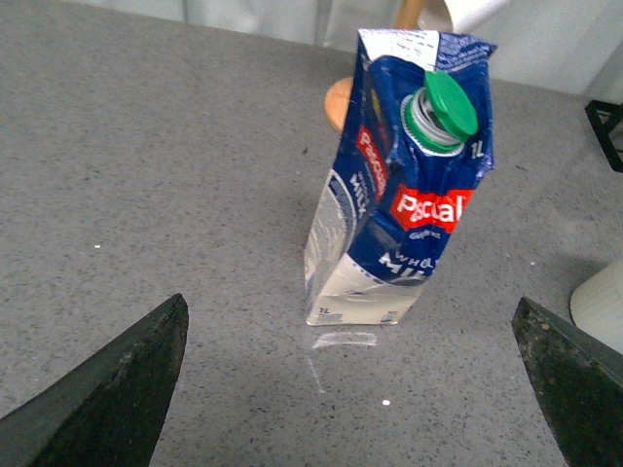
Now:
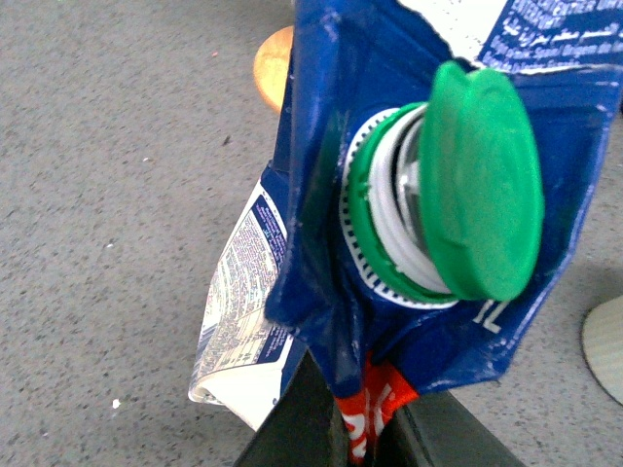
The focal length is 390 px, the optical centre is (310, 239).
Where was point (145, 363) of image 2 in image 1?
[252, 287]
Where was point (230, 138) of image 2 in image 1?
[307, 149]
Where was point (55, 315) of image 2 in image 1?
[190, 251]
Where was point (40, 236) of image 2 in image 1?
[178, 201]
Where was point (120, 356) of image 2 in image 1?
[235, 281]
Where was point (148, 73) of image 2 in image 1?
[247, 102]
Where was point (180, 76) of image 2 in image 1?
[270, 105]
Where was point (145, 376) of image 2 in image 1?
[252, 294]
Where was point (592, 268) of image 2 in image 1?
[579, 260]
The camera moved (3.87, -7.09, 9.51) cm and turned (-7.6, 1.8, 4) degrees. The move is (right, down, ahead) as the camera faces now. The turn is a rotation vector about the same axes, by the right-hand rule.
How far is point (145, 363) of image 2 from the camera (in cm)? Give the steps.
Same point in image 1: (252, 287)
Lens distortion: small
With the camera's turn undone = (252, 287) rotated by (7.6, -1.8, -4) degrees = (242, 240)
Parallax in y = 240 - 363 = -123 px
Pixels from centre = 240 - 239 = 1 px
Depth = (focal length * move down - pixels from centre * move ahead) / parallax = (390 * (-7.09) - 1 * 9.51) / (-123) = (-2765.1 - 9.51) / (-123) = -2774.61 / (-123) = 22.6 cm
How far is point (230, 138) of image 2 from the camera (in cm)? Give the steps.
Same point in image 1: (307, 149)
Lens distortion: small
With the camera's turn undone = (307, 149) rotated by (7.6, -1.8, -4) degrees = (286, 93)
Parallax in x = 286 - 230 = 56 px
Pixels from centre = 286 - 310 = -24 px
Depth = (focal length * move right - pixels from centre * move ahead) / parallax = (390 * 3.87 - (-24) * 9.51) / 56 = (1509.3 - (-228.24)) / 56 = 1737.54 / 56 = 31.0 cm
